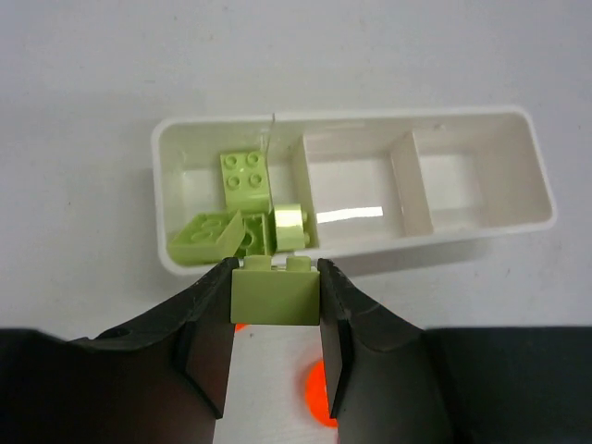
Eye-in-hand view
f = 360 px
Operator: Between the spot at pixel column 537, row 236 and the lime green brick @ column 275, row 298, which is further from where the shot was taken?
Robot: The spot at pixel column 537, row 236.
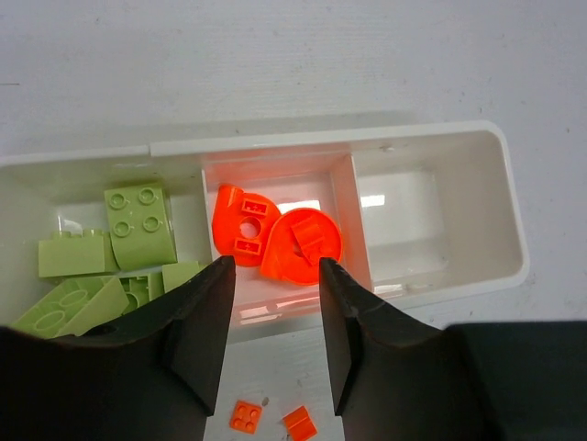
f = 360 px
Operator: Between the spot at pixel column 569, row 168 and the white tray @ column 440, row 138, which is further from where the shot was taken?
Robot: The spot at pixel column 569, row 168.
